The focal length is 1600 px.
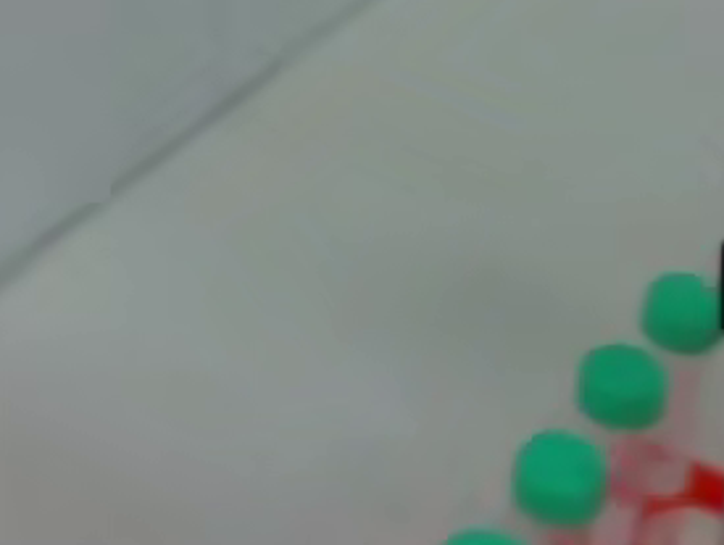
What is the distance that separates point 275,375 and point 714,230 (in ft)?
0.619

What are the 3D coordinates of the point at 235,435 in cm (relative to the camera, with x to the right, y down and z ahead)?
(-4.2, 5.4, 53.5)

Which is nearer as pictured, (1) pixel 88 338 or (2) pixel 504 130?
(1) pixel 88 338

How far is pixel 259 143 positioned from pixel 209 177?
0.032 m

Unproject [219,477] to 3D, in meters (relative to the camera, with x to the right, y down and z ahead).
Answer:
(-0.046, 0.066, 0.520)

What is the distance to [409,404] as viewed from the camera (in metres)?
0.549

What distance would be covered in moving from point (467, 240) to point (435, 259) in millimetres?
17

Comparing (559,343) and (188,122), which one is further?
(188,122)

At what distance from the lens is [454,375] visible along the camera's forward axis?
1.842 ft

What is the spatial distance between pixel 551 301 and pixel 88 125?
0.608ft

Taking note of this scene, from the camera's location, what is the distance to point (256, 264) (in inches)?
23.75

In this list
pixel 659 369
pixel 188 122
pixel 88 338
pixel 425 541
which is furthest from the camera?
pixel 188 122

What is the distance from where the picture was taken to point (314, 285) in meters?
0.595

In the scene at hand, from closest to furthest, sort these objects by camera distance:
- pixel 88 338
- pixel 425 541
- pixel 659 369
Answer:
pixel 659 369
pixel 425 541
pixel 88 338

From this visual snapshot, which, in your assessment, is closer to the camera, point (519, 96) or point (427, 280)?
point (427, 280)

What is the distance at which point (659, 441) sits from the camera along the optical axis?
1.367ft

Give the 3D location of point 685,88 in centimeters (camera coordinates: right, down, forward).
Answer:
(14.1, -8.1, 71.0)

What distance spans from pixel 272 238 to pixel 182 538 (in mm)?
152

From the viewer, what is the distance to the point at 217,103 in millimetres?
679

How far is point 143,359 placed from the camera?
0.561 metres

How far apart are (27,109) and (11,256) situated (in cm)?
6.2

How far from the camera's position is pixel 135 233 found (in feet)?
2.020

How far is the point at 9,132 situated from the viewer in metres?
0.562
